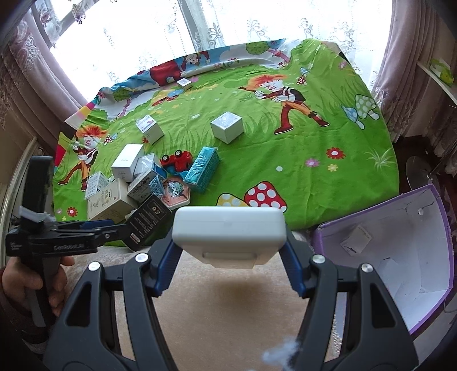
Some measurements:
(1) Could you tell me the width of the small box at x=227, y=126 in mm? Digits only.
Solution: 60
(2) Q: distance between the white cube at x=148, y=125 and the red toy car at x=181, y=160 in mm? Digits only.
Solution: 149
